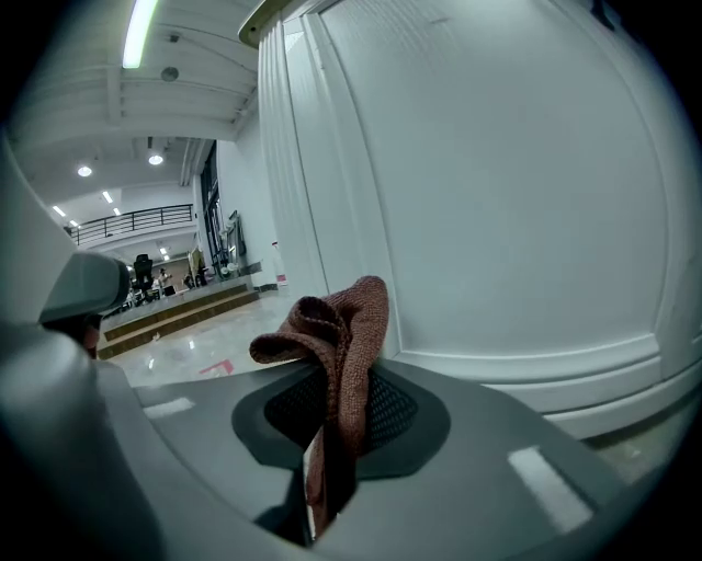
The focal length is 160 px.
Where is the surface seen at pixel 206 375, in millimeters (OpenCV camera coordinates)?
(-600, 421, 506)

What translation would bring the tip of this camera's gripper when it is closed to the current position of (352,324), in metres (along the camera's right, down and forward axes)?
(0.009, -0.025, -0.015)

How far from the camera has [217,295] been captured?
1716mm

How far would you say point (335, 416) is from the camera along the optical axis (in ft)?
0.255

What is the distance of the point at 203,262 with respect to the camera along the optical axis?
461.6 centimetres

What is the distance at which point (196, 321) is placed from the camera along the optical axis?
4.267ft

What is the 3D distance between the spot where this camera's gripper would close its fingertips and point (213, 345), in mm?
1101

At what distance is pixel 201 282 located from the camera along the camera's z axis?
176.76 inches

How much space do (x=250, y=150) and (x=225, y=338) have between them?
2507 mm

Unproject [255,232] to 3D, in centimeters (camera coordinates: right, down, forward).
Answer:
(-136.2, -61.6, 217.2)

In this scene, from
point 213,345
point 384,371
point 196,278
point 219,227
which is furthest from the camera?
point 196,278

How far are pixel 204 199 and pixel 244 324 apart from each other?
5.603 meters

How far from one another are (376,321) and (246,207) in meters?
2.837

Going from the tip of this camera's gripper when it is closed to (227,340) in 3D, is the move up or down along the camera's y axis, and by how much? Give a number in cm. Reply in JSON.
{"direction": "down", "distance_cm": 33.5}

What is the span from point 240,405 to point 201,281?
6650 millimetres

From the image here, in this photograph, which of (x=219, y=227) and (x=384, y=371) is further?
(x=219, y=227)

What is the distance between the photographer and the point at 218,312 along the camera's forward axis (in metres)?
1.497

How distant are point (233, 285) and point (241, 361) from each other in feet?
5.833

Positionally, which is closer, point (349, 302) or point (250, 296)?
point (349, 302)

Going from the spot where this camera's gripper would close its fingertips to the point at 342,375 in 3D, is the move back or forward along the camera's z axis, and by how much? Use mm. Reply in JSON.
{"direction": "back", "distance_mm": 28}

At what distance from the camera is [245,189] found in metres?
2.120

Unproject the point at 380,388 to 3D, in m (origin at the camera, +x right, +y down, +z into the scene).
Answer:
(0.015, 0.056, 0.073)

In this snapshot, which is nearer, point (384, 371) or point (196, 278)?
point (384, 371)

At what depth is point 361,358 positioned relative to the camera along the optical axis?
0.081m

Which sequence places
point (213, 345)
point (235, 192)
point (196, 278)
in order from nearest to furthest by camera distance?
1. point (213, 345)
2. point (235, 192)
3. point (196, 278)

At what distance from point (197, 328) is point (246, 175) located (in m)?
2.166

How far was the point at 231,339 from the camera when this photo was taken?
82.8 cm
